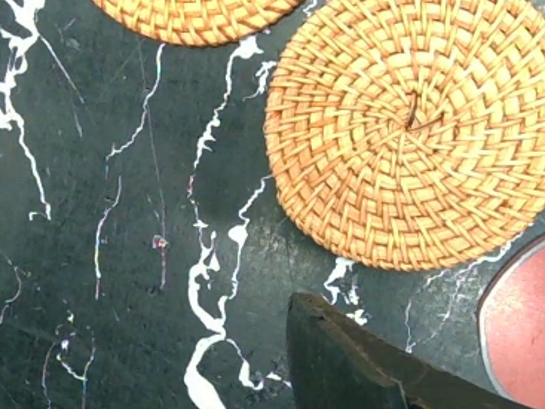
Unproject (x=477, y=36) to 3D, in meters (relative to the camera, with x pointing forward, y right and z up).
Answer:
(0.216, 0.062, 0.052)

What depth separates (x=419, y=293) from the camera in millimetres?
240

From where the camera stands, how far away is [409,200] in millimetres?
229

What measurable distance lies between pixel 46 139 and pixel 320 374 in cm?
17.3

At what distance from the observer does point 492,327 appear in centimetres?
23.8

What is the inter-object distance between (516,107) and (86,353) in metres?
0.19

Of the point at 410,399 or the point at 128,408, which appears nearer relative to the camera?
the point at 410,399

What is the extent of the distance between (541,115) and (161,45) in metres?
0.13

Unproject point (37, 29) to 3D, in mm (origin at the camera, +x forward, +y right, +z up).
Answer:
(242, -91, 69)

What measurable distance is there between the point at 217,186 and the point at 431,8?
93 mm

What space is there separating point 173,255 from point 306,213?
5.6 cm

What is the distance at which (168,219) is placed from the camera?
0.25 meters

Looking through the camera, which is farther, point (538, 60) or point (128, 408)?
point (128, 408)

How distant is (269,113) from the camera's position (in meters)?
0.23

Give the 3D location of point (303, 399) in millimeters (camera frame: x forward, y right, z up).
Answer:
(133, 6, -40)

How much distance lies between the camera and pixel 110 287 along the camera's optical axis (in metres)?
0.26

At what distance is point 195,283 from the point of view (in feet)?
0.83

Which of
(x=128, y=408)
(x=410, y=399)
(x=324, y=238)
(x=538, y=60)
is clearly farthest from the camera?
(x=128, y=408)

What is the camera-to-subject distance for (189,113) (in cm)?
24.0

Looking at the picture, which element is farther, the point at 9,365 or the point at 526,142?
the point at 9,365

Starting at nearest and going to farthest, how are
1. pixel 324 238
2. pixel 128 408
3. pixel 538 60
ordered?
pixel 538 60, pixel 324 238, pixel 128 408

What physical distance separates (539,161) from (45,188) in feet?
0.59

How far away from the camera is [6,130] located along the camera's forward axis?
253 millimetres
